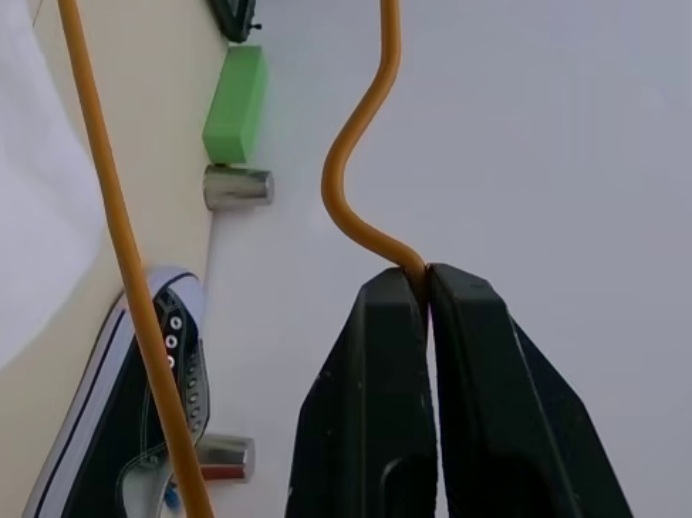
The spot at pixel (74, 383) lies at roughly 40.7 cm from the camera.
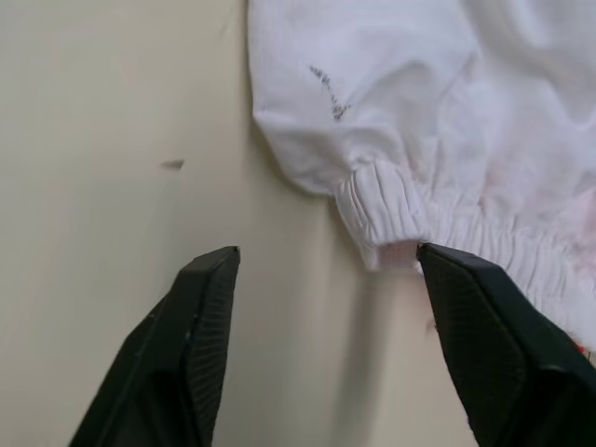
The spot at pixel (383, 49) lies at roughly 10.7 cm from the camera.
